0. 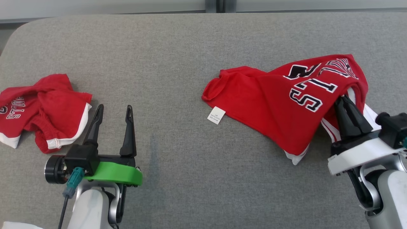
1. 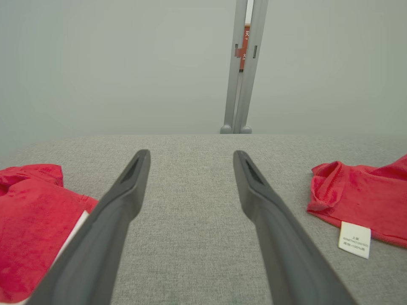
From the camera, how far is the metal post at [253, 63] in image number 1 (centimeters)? 63.5
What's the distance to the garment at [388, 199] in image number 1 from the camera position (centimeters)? 23.6
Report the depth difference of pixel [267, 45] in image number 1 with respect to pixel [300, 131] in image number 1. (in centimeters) -16.9
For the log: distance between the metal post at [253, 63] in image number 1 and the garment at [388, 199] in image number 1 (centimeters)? 51.4
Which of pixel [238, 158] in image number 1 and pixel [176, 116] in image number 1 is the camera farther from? pixel [176, 116] in image number 1
